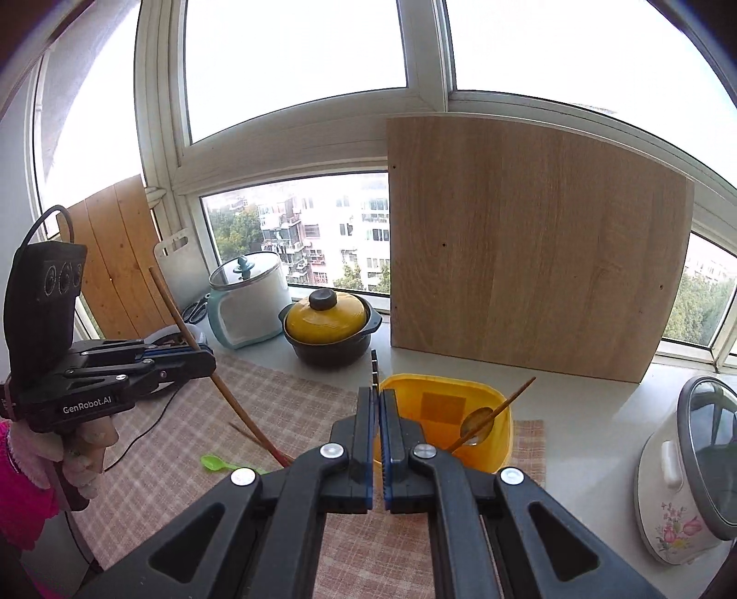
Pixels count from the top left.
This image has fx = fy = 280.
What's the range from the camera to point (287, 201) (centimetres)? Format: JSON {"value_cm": 61.6}
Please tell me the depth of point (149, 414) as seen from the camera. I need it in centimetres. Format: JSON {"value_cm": 42.5}
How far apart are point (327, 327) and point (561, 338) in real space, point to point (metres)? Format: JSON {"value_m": 0.411}
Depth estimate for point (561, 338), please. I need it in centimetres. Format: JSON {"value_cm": 41.4}
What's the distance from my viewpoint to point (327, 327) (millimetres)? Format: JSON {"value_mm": 470}
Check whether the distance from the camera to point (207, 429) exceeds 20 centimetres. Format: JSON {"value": true}
